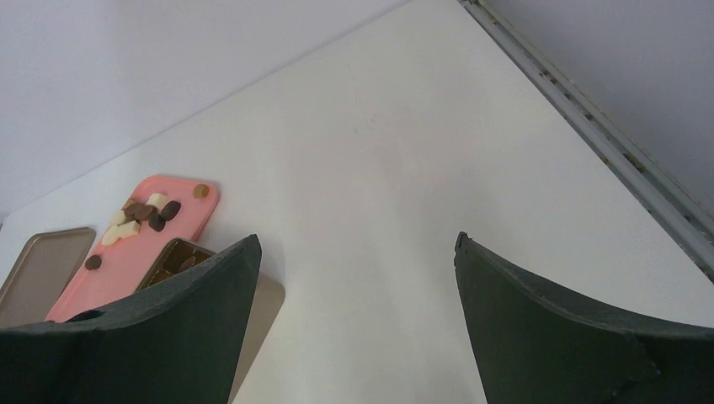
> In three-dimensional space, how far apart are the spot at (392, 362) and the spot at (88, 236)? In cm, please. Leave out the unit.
63.3
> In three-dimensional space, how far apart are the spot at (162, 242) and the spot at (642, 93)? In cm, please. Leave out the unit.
68.0
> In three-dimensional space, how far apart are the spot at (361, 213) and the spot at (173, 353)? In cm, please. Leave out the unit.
39.4
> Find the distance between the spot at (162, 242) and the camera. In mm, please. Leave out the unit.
585
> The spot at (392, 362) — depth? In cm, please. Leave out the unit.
36.2
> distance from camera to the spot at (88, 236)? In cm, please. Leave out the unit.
67.5
